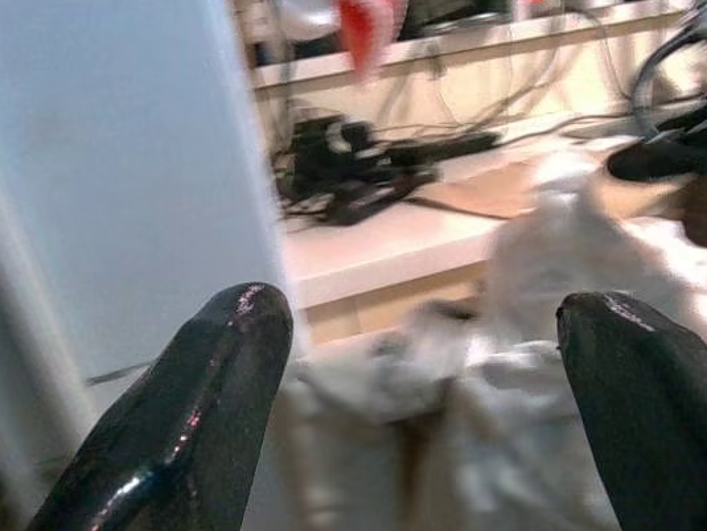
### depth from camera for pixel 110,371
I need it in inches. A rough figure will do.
12 in, roughly.

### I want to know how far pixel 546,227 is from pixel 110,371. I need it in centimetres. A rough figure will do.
About 27 cm.

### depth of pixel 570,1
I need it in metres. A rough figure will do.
1.04 m.

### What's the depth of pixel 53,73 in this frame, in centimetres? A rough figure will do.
Somewhere near 27 cm.

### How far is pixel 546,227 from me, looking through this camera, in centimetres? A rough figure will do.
That's 33 cm.

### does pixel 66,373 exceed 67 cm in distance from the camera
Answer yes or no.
no

